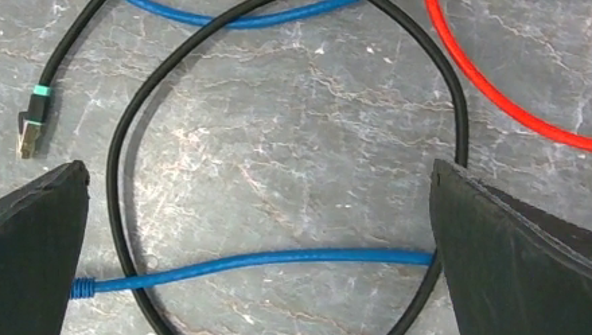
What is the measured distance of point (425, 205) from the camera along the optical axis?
0.300m

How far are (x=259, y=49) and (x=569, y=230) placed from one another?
232 millimetres

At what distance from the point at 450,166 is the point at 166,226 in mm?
210

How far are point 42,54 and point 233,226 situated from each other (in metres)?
0.152

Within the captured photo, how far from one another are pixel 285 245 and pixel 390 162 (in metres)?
0.069

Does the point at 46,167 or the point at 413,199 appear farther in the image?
the point at 46,167

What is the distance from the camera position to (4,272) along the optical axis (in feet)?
0.330

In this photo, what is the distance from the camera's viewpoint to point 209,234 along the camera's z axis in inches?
12.39

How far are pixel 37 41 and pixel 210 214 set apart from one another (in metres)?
0.147

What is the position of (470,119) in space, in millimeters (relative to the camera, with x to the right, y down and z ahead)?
(87, -25, 297)

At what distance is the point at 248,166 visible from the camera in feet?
1.023

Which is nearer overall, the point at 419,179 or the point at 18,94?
the point at 419,179

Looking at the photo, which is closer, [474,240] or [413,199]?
[474,240]

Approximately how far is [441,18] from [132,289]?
0.210 m

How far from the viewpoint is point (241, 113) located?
31.3cm

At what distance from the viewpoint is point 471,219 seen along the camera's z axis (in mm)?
123

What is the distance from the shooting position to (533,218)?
0.107 m

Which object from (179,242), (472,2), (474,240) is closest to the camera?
(474,240)

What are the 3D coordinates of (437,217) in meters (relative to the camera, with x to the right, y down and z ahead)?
(0.034, 0.012, 0.146)

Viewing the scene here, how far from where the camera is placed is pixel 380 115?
0.992 feet

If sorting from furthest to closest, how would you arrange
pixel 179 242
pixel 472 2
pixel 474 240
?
pixel 179 242, pixel 472 2, pixel 474 240

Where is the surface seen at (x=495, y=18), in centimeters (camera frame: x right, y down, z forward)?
(10.1, -7.6, 29.5)

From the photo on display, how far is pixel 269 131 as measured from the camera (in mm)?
310
